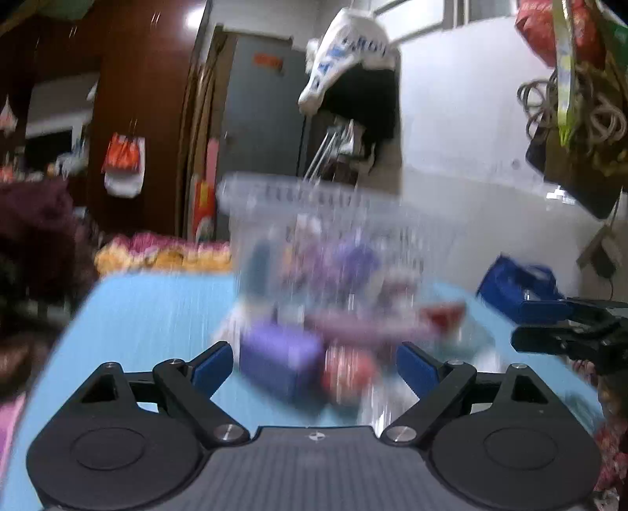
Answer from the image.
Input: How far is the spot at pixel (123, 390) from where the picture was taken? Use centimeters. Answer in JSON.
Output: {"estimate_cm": 7.1}
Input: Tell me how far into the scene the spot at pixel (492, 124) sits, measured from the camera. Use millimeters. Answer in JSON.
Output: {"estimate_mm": 739}
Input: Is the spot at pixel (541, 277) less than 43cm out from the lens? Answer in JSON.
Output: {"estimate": false}
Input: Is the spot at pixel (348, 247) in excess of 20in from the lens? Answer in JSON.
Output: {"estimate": false}
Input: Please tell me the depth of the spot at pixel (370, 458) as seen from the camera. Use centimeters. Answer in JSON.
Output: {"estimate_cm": 5.2}
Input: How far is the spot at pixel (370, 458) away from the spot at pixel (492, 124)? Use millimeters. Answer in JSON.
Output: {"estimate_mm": 1057}
